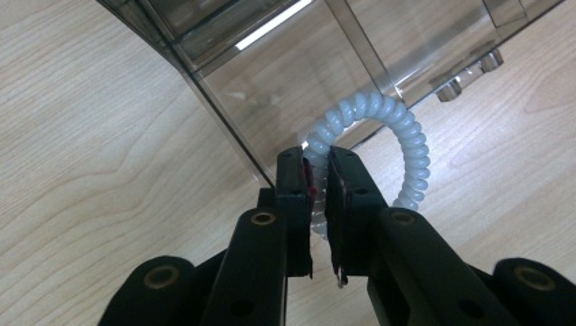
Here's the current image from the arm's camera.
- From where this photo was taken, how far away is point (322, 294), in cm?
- 18.5 cm
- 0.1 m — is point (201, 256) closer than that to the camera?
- nope
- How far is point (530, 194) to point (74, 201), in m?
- 0.286 m
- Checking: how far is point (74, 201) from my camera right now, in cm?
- 17.6 cm
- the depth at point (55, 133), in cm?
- 17.4 cm
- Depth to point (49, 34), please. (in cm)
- 17.1 cm
